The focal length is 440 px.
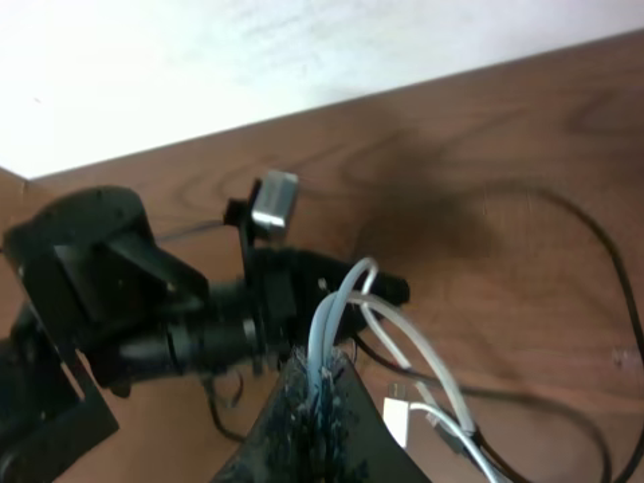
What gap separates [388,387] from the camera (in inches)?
16.34

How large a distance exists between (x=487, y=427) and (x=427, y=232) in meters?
0.187

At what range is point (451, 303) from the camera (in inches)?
16.34

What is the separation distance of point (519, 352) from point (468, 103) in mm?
268

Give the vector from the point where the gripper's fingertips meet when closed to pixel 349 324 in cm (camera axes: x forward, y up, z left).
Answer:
(17.3, -1.6, -2.0)

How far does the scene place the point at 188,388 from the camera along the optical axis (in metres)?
0.527

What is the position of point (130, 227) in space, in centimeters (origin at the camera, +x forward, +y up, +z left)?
(21.7, 0.7, 9.7)

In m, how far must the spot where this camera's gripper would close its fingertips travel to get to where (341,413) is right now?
0.029

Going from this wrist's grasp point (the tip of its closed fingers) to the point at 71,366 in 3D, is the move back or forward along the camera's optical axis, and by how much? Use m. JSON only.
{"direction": "forward", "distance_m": 0.123}

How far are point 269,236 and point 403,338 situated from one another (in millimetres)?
191

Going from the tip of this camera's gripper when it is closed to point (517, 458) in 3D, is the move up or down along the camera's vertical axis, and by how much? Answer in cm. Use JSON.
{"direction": "down", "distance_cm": 13.7}

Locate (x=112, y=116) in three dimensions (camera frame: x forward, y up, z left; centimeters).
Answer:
(67.2, 19.8, 33.1)

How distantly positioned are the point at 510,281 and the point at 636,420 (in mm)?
135

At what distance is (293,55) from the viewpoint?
0.507 metres

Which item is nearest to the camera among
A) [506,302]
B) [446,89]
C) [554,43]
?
[506,302]

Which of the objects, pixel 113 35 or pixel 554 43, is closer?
pixel 554 43

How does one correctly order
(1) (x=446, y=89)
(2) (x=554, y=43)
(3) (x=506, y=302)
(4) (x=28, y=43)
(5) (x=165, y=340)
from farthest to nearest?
(4) (x=28, y=43)
(1) (x=446, y=89)
(2) (x=554, y=43)
(3) (x=506, y=302)
(5) (x=165, y=340)

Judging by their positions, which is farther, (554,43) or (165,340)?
(554,43)

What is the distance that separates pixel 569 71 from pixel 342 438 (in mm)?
494

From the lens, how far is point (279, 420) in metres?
0.066

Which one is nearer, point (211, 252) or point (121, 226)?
point (121, 226)

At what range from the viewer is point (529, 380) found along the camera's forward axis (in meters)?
0.363

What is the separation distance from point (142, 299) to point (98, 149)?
2.180ft

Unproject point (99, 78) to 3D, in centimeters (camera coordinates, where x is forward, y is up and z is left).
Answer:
(58.6, 22.5, 30.6)

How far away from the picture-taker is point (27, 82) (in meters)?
0.616

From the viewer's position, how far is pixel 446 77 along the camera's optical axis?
0.509 m

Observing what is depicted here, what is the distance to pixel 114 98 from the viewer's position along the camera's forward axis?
629mm
